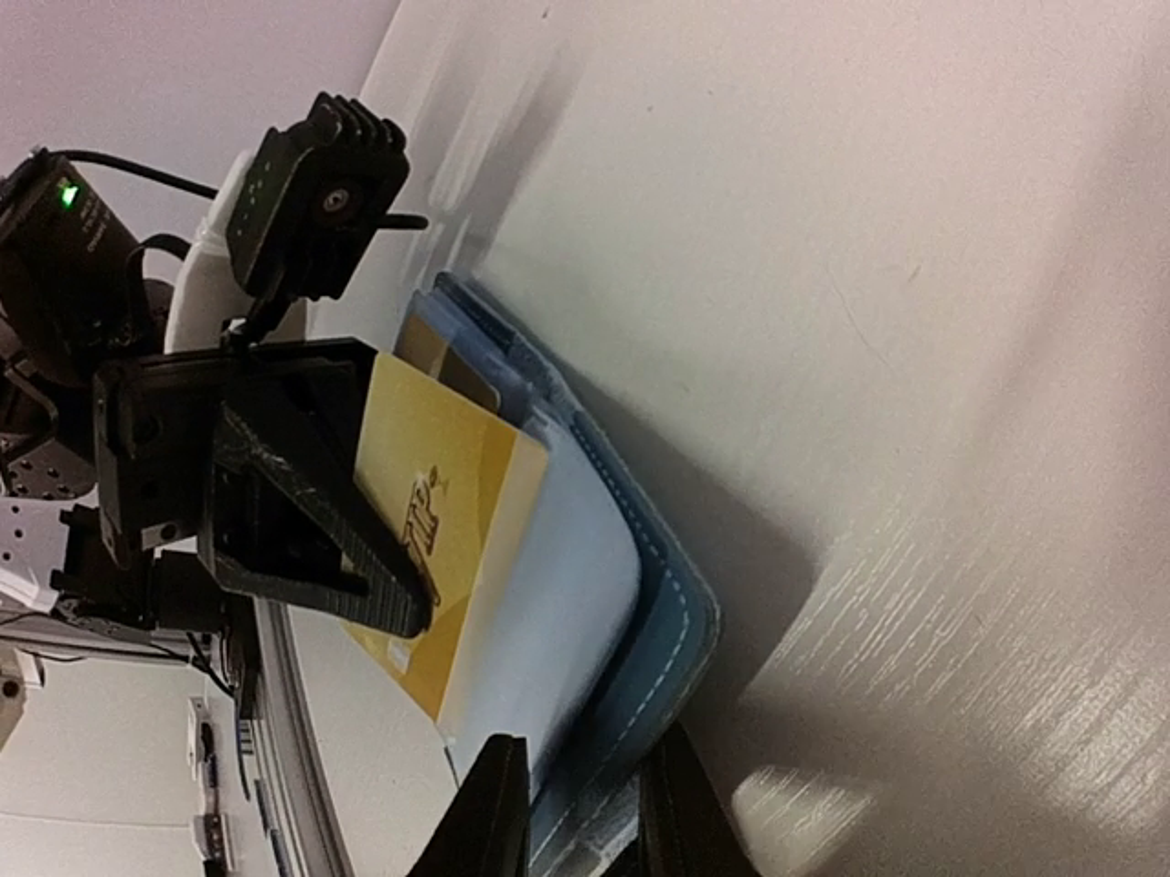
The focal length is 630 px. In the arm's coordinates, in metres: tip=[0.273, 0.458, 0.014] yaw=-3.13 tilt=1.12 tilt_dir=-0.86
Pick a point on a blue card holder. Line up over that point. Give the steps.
Blue card holder: pixel (587, 804)
Where the gripper would land: (587, 756)
Error right in the image ≈ -0.001 m
Error up in the image ≈ -0.009 m
Image right, in the arm's axes = (cos(yaw), sin(yaw)) = (cos(-3.13), sin(-3.13)) = (-1.000, -0.012)
Image up, in the arm's axes = (-sin(yaw), cos(yaw)) = (0.012, -1.000)
Move = error right * image right + error up * image up = -0.001 * (-1.000, -0.012) + (-0.009) * (0.012, -1.000) = (0.001, 0.009) m
New position = tip + move = (0.273, 0.458) + (0.001, 0.009) = (0.274, 0.467) m
Length of the move = sqrt(0.001^2 + 0.009^2) = 0.009 m
Already lined up (within 0.02 m)? 0.009 < 0.02, so yes
